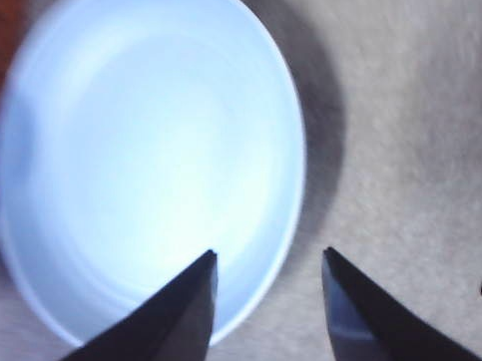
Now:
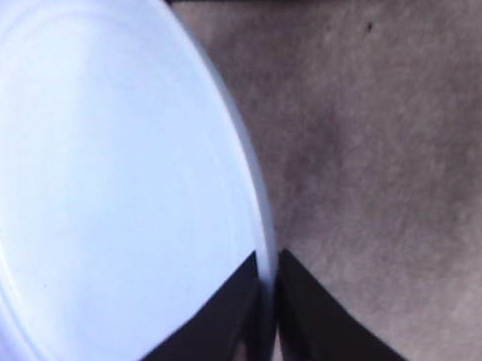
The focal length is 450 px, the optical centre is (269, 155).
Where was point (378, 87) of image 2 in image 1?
[292, 50]
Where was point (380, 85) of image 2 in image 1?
[294, 48]
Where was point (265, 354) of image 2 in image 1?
on the gripper
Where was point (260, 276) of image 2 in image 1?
on the gripper
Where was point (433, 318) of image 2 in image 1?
hidden
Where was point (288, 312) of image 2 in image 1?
on the gripper
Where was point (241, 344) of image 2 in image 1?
on the gripper
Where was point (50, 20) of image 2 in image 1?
out of view
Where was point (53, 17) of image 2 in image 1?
out of view
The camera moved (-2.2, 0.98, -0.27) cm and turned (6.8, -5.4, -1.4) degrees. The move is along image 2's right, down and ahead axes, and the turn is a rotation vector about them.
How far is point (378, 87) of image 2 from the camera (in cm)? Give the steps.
Match in image 1: (292, 50)
Lens distortion: small
With the camera's turn undone = (292, 50) rotated by (-6.8, 5.4, 1.4) degrees = (336, 105)
Shift in x = 336 − 378 = -42 px
Pixels from centre = 336 − 269 = 67 px
Depth = (focal length × move right − pixels from centre × move ahead) ÷ shift = (450 × (-2.2) − 67 × (-0.27)) ÷ (-42) = (-990 − (-18.09)) ÷ (-42) = -971.91 ÷ (-42) = 23.1 cm
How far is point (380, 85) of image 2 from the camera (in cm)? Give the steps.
Match in image 1: (294, 48)
Lens distortion: small
With the camera's turn undone = (294, 48) rotated by (-6.8, 5.4, 1.4) degrees = (338, 104)
Shift in x = 338 − 380 = -42 px
Pixels from centre = 338 − 269 = 69 px
Depth = (focal length × move right − pixels from centre × move ahead) ÷ shift = (450 × (-2.2) − 69 × (-0.27)) ÷ (-42) = (-990 − (-18.63)) ÷ (-42) = -971.37 ÷ (-42) = 23.1 cm
